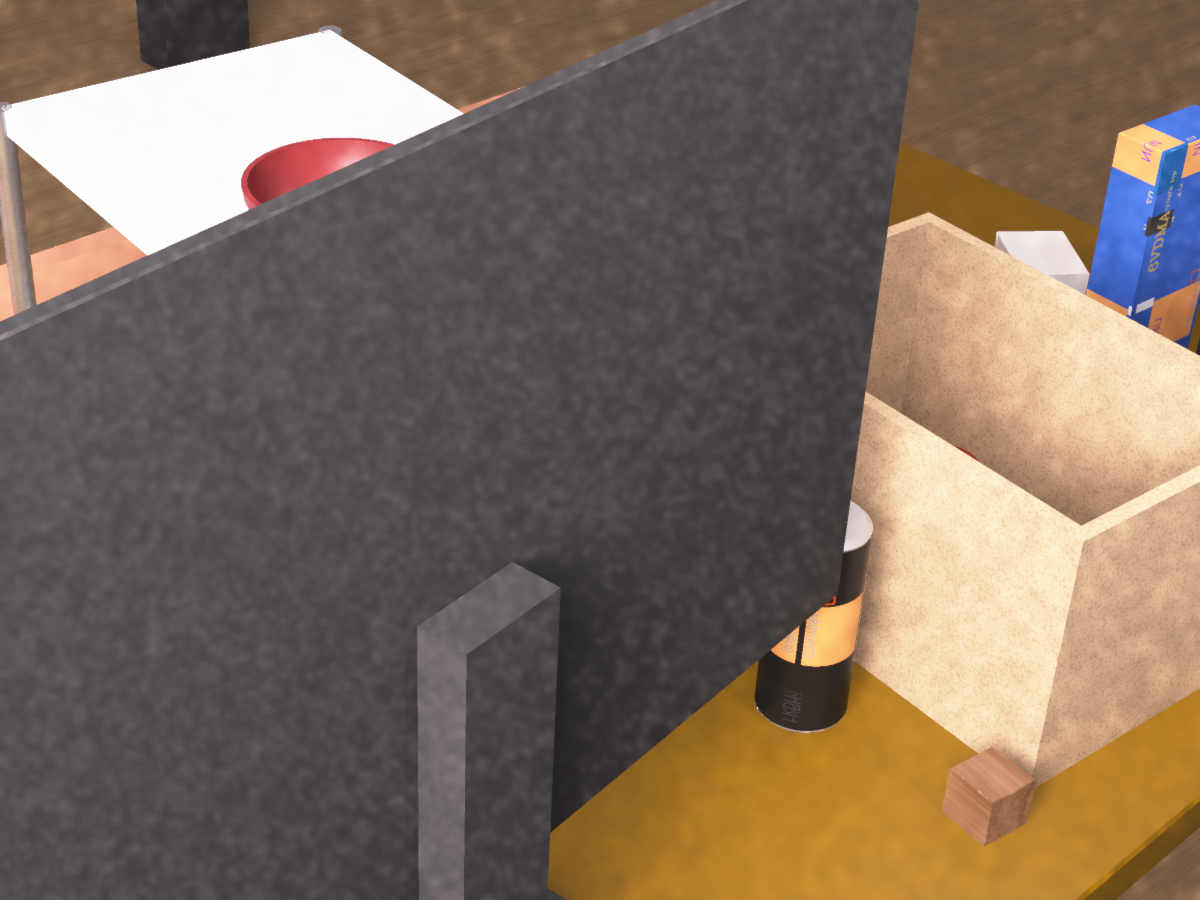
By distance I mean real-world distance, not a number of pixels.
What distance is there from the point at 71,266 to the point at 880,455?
532 millimetres

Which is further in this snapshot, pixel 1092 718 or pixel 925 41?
pixel 925 41

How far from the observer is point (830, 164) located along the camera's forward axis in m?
0.901

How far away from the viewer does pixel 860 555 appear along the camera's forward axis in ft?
3.587

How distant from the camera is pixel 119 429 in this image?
0.611 meters

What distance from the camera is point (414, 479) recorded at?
0.741 metres

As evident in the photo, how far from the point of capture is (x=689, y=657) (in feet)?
3.208

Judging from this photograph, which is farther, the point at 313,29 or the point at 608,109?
the point at 313,29

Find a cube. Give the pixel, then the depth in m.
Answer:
(988, 796), 1.074 m

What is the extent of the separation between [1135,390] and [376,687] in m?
0.620

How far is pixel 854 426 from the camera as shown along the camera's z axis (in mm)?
1026

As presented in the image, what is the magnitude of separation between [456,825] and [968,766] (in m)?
0.376

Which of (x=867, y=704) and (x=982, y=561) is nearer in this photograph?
(x=982, y=561)

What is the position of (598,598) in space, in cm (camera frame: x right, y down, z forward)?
(-0.1, 6.4, 88.4)

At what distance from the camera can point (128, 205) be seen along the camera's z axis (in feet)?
3.306

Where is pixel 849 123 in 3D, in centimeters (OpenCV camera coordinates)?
(10.9, -14.3, 90.0)

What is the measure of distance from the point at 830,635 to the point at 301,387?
1.679 feet

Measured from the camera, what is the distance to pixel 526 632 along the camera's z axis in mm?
793
